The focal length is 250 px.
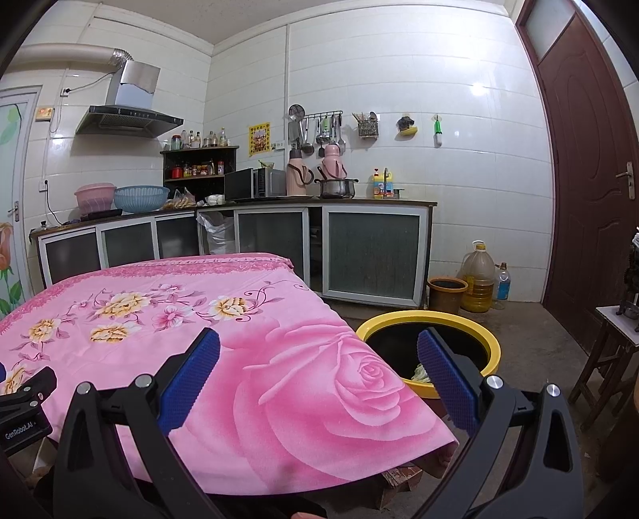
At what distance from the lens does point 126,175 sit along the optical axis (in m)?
1.64

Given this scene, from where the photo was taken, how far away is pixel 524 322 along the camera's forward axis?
48.43 inches

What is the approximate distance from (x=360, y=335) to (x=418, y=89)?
1996 mm

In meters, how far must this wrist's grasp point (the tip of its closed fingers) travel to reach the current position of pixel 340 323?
0.26

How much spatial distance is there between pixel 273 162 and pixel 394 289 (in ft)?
5.16

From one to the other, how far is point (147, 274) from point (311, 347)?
60.1 centimetres

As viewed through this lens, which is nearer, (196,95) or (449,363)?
(449,363)

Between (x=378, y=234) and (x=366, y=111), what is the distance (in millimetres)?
1133

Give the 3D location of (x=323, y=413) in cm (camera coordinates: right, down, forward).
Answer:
(0.3, 13.9, 19.0)

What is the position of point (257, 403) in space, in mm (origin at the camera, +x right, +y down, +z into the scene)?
(-58, 135, 196)

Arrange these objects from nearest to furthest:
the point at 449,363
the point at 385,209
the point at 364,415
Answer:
the point at 449,363, the point at 364,415, the point at 385,209

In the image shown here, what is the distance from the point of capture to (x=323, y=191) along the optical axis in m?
1.53

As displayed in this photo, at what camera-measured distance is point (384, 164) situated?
178.6 cm

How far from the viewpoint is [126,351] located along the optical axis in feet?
0.81

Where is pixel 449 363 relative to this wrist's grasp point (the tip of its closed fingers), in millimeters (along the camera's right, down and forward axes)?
(50, 4, -49)

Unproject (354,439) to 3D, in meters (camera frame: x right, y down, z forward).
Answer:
(0.029, 0.152, 0.165)

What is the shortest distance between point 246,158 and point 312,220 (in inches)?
48.28

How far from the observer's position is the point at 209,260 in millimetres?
786

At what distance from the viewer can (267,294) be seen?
49.8 centimetres

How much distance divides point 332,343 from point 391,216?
44.52 inches

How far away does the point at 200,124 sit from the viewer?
2327 millimetres

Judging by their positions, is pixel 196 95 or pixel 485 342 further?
pixel 196 95

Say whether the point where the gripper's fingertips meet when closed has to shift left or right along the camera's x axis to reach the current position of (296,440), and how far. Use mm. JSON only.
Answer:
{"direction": "left", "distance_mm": 21}

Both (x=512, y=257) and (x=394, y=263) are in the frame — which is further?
(x=512, y=257)

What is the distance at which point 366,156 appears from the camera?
5.987 feet

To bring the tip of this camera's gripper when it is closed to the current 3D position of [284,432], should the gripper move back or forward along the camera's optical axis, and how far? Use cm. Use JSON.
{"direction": "forward", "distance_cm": 3.9}

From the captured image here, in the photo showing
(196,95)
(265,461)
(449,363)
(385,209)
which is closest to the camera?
(449,363)
